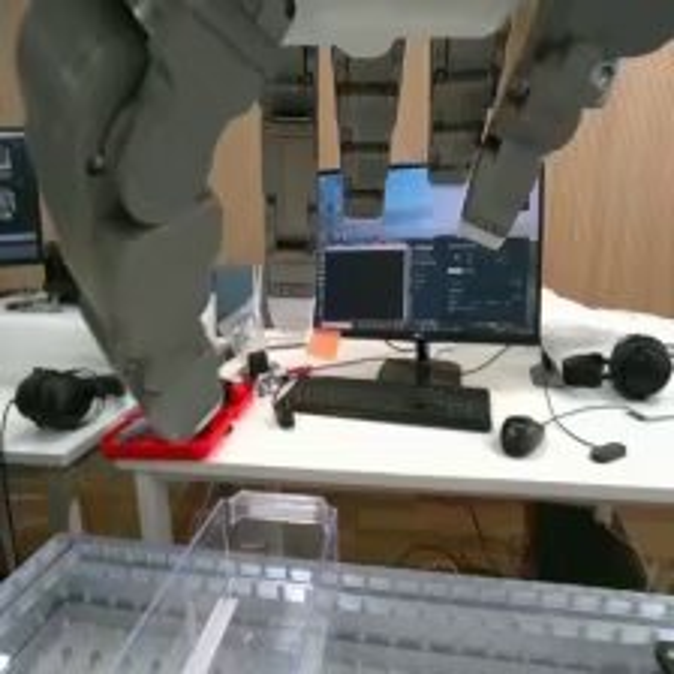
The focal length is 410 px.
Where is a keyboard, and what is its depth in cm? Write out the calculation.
Position in the image: (458, 407)
Edges: (290, 395), (488, 411)
Apparent size = √((488 - 290)² + (411 - 395)²) = 199 px
True size ≈ 41.6 cm
Distance from the camera = focal length · true size / apparent size = 410 · 41.6 / 199 = 85.7 cm
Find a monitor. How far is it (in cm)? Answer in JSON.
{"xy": [19, 203], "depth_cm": 131.9}
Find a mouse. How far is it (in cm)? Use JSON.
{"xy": [522, 437], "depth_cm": 68.7}
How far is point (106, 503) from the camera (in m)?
2.13
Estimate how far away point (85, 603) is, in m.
0.38
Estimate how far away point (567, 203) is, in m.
2.30
